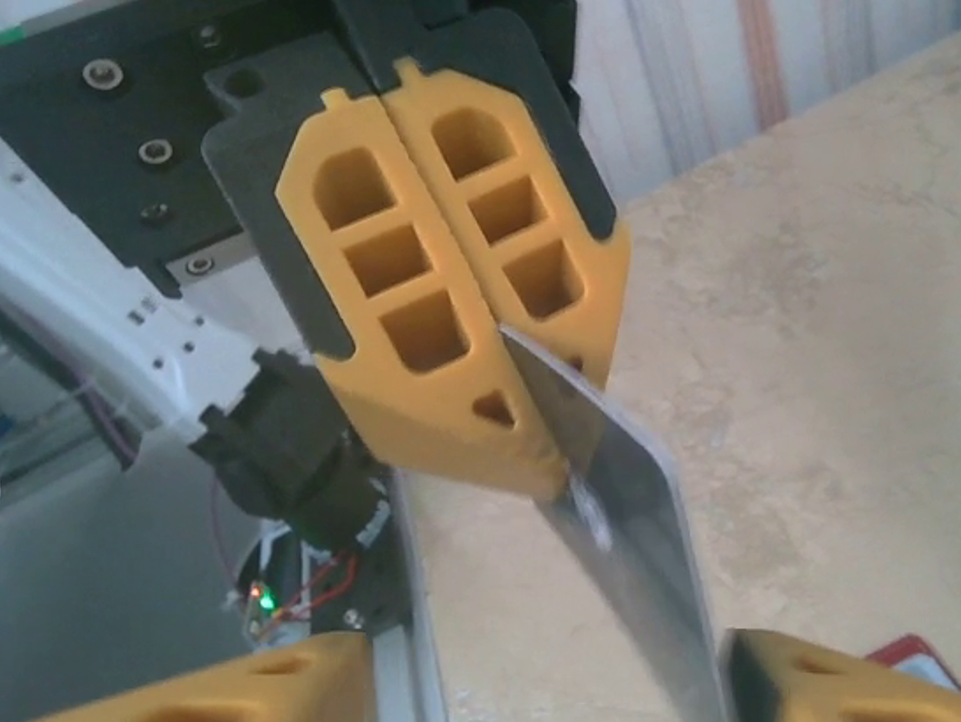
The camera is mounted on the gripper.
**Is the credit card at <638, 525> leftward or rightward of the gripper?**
right

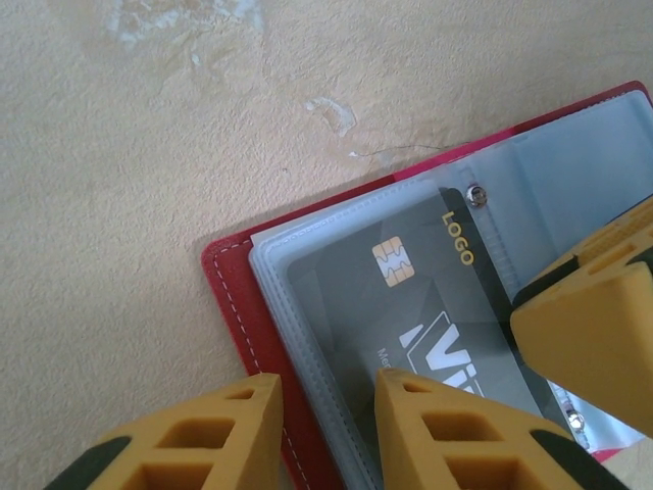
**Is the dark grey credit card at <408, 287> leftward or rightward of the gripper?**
right

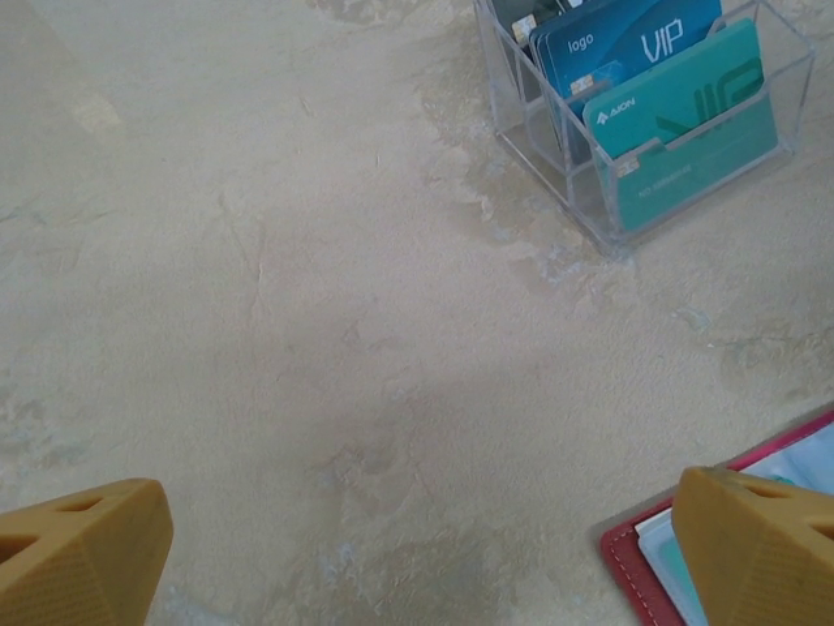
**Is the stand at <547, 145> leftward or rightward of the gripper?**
right

